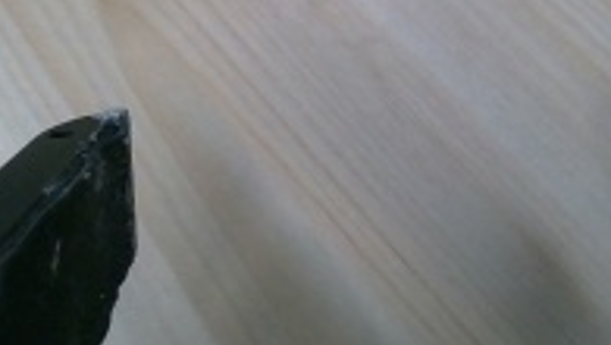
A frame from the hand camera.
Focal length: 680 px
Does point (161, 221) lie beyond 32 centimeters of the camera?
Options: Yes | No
No
